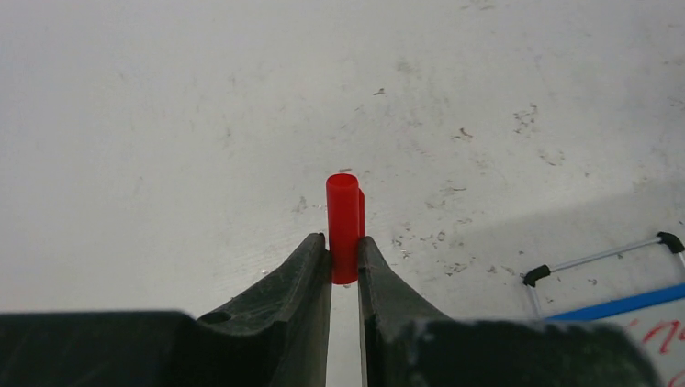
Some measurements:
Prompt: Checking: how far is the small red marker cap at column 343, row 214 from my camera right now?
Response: The small red marker cap at column 343, row 214 has a depth from the camera of 135 mm.

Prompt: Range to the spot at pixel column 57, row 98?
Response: Seen from the camera, the spot at pixel column 57, row 98 lies at a depth of 423 mm.

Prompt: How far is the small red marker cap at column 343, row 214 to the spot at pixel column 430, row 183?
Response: The straight-line distance between the small red marker cap at column 343, row 214 and the spot at pixel column 430, row 183 is 266 mm.

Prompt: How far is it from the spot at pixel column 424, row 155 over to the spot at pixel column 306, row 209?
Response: The distance separating the spot at pixel column 424, row 155 and the spot at pixel column 306, row 209 is roughly 128 mm.

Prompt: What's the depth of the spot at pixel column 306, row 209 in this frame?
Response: In this image, the depth of the spot at pixel column 306, row 209 is roughly 384 mm.

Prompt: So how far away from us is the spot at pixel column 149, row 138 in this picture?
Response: The depth at the spot at pixel column 149, row 138 is 408 mm.

